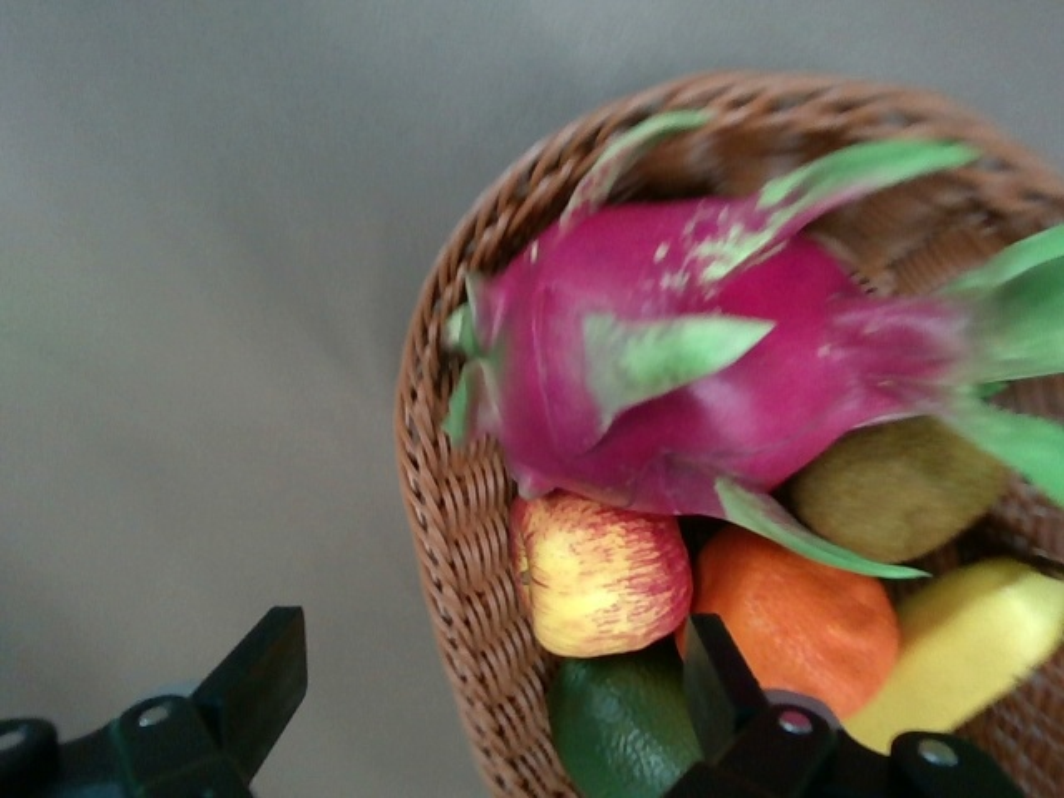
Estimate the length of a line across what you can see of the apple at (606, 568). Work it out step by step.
Real size ≈ 6.3 cm
Edge pixels: (517, 583), (687, 555)
Size in the image = sqrt((687 - 517)^2 + (583 - 555)^2) = 172 px
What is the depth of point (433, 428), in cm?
24.1
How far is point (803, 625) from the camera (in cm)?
21.3
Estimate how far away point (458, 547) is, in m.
0.259
